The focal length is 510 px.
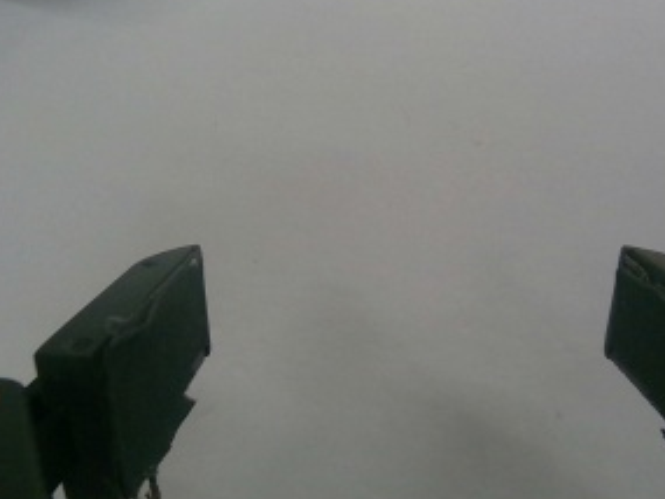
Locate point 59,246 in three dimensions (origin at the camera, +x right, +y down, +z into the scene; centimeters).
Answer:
(-7.7, -0.1, 14.9)

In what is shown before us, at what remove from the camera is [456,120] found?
18.5 centimetres

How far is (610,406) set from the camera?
0.131 m

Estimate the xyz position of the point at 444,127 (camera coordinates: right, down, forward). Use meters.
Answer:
(0.041, -0.045, 0.182)

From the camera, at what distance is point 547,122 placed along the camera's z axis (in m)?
0.187

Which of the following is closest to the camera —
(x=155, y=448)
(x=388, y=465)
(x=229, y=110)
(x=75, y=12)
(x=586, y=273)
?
(x=155, y=448)

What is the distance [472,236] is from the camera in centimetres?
15.8

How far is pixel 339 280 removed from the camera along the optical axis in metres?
0.147

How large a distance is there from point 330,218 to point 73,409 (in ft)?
0.336

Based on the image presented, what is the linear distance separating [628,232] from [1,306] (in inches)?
7.40

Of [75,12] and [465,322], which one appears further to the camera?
[75,12]

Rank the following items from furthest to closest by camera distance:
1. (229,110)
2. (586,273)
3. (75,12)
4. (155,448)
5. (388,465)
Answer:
(75,12) → (229,110) → (586,273) → (388,465) → (155,448)

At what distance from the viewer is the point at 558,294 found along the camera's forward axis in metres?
0.148

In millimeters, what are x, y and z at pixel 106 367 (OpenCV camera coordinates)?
(-28, 15, 65)

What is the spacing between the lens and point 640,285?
0.263 ft

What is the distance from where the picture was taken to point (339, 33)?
0.677ft

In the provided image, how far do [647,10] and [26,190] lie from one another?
0.273 meters

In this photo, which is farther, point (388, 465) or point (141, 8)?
point (141, 8)

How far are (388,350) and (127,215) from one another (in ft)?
0.286

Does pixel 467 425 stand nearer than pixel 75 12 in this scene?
Yes

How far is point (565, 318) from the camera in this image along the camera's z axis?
14.4 centimetres

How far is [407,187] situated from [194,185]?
0.223ft

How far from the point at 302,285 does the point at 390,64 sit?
0.104 metres
